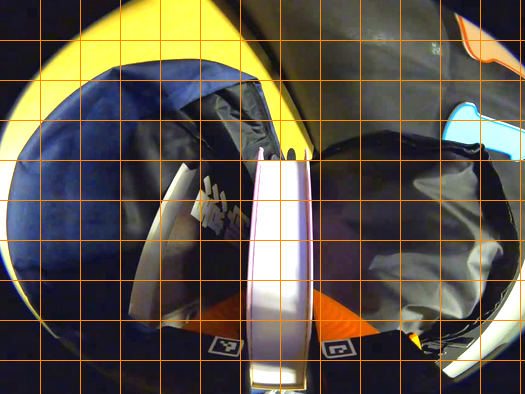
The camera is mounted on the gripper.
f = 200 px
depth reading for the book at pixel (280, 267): 9.3 cm
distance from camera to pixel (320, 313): 8.6 cm
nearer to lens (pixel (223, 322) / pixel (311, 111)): pixel (223, 322)
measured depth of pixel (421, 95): 20.1 cm
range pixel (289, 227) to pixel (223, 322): 6.9 cm
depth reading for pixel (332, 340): 6.3 cm
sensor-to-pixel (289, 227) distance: 10.6 cm
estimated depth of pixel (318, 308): 9.3 cm
